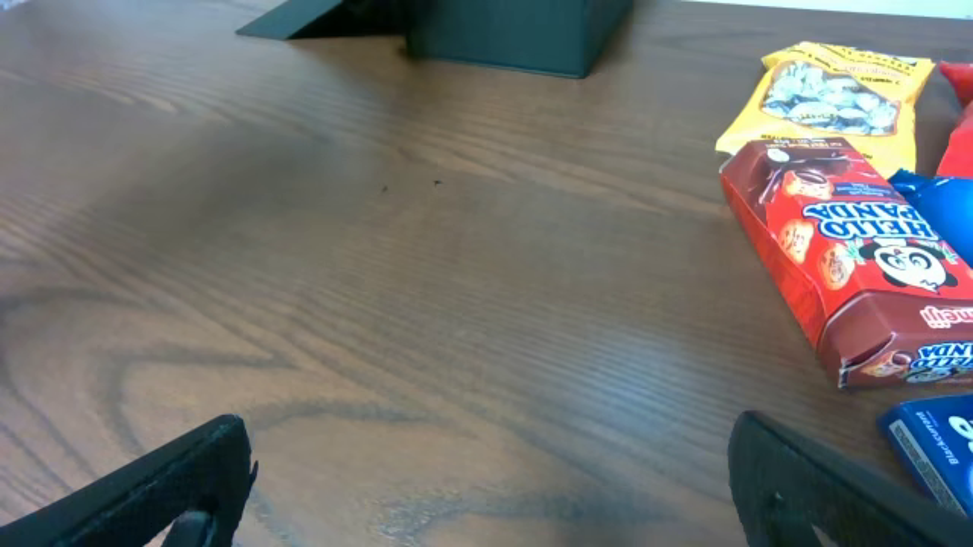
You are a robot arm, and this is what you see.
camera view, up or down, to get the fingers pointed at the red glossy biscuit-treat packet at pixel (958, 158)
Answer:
Up
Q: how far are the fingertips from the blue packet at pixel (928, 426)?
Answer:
198 millimeters
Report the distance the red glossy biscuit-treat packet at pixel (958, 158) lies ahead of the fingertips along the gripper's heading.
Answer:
223 millimeters
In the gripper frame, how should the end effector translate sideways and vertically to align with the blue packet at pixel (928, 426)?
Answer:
Right by 172 millimeters / down by 62 millimeters
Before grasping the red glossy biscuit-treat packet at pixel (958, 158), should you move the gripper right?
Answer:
Yes
